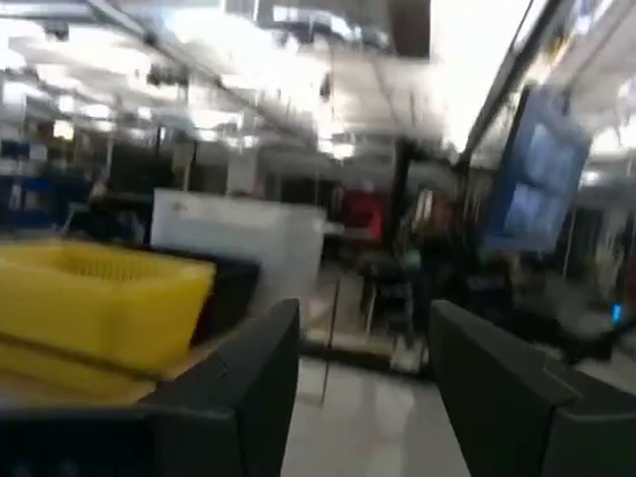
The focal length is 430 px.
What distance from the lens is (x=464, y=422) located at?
8.4 centimetres

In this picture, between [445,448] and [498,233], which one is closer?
[445,448]

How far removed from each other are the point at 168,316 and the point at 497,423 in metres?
0.292

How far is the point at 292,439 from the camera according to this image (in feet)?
1.606

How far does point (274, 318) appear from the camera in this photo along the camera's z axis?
9.2cm

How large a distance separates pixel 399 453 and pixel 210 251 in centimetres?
31.4

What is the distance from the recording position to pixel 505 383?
0.068 m

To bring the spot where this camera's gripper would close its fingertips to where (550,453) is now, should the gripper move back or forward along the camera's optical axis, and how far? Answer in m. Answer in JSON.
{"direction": "back", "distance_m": 0.052}

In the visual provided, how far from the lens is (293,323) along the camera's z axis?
0.091m

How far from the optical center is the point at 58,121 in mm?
3578

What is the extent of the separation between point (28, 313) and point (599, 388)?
1.055 ft

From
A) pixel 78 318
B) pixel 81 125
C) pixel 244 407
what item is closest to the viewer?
pixel 244 407

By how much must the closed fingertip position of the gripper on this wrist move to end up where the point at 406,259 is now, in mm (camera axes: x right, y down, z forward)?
(120, 11, 533)

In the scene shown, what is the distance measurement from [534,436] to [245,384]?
0.140 ft

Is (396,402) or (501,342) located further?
(396,402)

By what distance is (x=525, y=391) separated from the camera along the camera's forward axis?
6.3 centimetres

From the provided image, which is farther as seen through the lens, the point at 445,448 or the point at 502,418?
the point at 445,448

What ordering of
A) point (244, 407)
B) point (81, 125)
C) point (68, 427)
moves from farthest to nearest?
point (81, 125)
point (244, 407)
point (68, 427)

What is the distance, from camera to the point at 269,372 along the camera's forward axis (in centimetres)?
7.2

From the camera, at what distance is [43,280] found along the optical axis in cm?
28.1

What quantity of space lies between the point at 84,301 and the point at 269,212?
24.2cm

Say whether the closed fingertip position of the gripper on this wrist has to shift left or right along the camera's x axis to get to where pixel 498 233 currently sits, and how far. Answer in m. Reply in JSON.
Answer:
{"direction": "right", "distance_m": 0.246}

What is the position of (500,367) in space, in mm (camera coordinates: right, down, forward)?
(30, 21, 70)

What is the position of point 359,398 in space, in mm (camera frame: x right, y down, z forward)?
(60, 226, 604)

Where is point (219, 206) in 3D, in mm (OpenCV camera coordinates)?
(-114, -38, 502)

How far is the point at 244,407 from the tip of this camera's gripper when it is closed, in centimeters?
5.5
